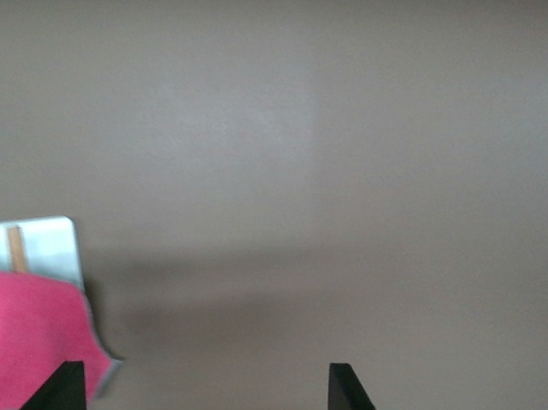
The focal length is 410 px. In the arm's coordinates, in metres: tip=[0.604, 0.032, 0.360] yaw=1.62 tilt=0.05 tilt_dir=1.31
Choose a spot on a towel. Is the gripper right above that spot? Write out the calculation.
Towel: at (15, 324)
Going straight down, the gripper lands at: (214, 234)
Gap right in the image: about -0.200 m
Gap up in the image: about -0.069 m
Image right, in the arm's axes = (cos(yaw), sin(yaw)) = (cos(1.62), sin(1.62)) = (-0.049, 0.999)
Image up, in the arm's axes = (-sin(yaw), cos(yaw)) = (-0.999, -0.049)
Move = gap right * image right + gap up * image up = -0.200 * (-0.049, 0.999) + (-0.069) * (-0.999, -0.049) = (0.079, -0.196) m
Goal = tip + move = (0.604, 0.032) + (0.079, -0.196) = (0.683, -0.164) m
Length of the move = sqrt(0.079^2 + (-0.196)^2) = 0.211 m
Lined up (within 0.02 m)? 0.211 >= 0.02, so no
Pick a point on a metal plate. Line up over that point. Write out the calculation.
Metal plate: at (51, 247)
Going straight down, the gripper lands at: (214, 234)
Gap right in the image: about -0.200 m
Gap up in the image: about -0.010 m
Image right, in the arm's axes = (cos(yaw), sin(yaw)) = (cos(1.62), sin(1.62)) = (-0.049, 0.999)
Image up, in the arm's axes = (-sin(yaw), cos(yaw)) = (-0.999, -0.049)
Move = gap right * image right + gap up * image up = -0.200 * (-0.049, 0.999) + (-0.010) * (-0.999, -0.049) = (0.020, -0.199) m
Goal = tip + move = (0.604, 0.032) + (0.020, -0.199) = (0.624, -0.167) m
Length of the move = sqrt(0.020^2 + (-0.199)^2) = 0.200 m
Lined up before moving (within 0.02 m)? 0.200 >= 0.02, so no
